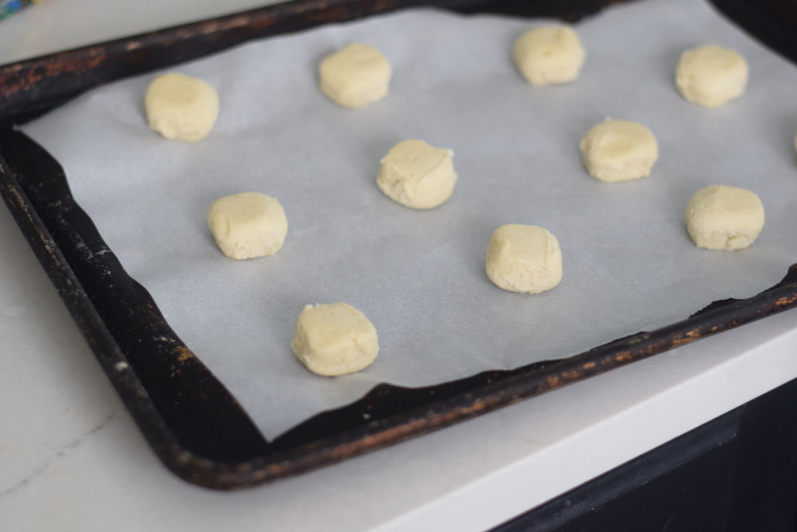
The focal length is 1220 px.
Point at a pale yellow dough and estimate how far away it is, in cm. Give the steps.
Location: (335, 339)
Edges: (294, 332), (378, 348)
Apparent span = √((378 - 294)² + (348 - 332)²) = 86 px
Actual span ≈ 3.9 cm
Depth = focal length × actual span / apparent span = 1220 × 3.9 / 86 = 55.3 cm
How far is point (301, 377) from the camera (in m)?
0.550
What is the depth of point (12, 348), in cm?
56.4
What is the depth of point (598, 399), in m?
0.545
